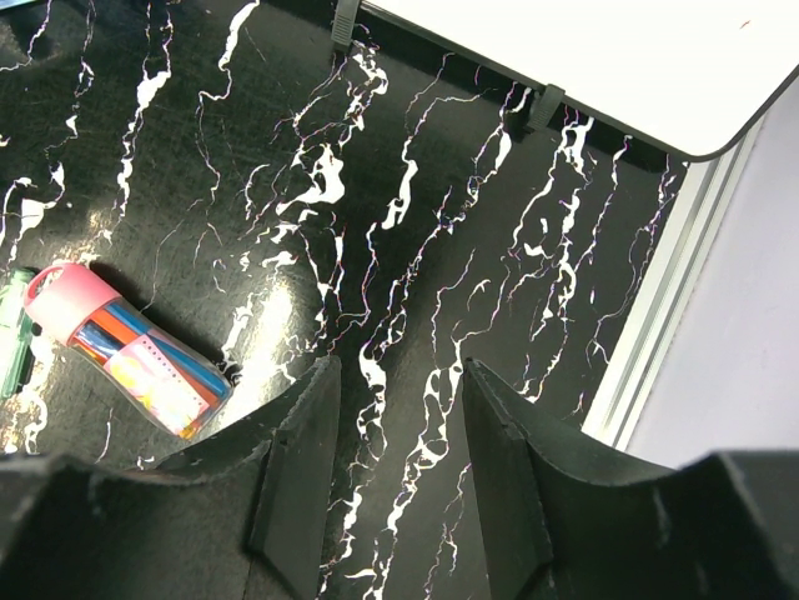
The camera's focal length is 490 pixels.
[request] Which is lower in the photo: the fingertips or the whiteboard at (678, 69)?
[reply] The fingertips.
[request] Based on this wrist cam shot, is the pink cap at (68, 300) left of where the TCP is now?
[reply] Yes.
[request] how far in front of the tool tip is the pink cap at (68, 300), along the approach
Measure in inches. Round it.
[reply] 4
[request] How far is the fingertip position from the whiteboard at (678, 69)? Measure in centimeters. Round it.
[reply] 30
